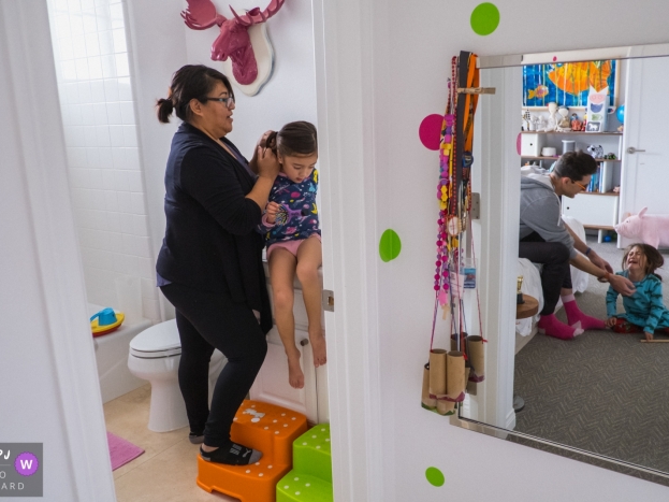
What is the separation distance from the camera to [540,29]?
1183 mm

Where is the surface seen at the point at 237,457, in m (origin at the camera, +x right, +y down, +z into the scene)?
(-0.36, 0.76, 2.27)

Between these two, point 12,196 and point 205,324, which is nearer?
point 12,196

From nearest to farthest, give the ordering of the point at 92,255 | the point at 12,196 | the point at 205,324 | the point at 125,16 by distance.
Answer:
1. the point at 12,196
2. the point at 205,324
3. the point at 125,16
4. the point at 92,255

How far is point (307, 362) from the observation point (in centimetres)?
235

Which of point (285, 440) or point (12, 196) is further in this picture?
point (285, 440)

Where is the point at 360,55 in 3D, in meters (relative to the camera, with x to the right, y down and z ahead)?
(0.06, -0.45, 1.40)

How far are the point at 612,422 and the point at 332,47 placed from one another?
1.04 meters

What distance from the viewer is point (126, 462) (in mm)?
2520

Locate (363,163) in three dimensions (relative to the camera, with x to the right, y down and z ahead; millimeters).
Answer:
(69, -208, 1455)

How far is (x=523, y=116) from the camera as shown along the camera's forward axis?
1253mm

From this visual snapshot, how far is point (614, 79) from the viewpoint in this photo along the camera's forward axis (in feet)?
3.77

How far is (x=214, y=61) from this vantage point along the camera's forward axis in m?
2.95

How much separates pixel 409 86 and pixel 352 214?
334mm

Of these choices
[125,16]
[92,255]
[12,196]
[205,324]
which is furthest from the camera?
[92,255]

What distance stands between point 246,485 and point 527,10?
1801 mm

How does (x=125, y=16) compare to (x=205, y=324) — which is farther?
(x=125, y=16)

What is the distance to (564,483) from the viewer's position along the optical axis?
1361mm

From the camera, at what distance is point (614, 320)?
4.20ft

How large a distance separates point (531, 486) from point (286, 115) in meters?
1.91

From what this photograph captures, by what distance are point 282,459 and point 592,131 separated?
1614 mm

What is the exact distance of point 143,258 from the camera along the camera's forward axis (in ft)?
10.6

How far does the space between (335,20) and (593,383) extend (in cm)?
99
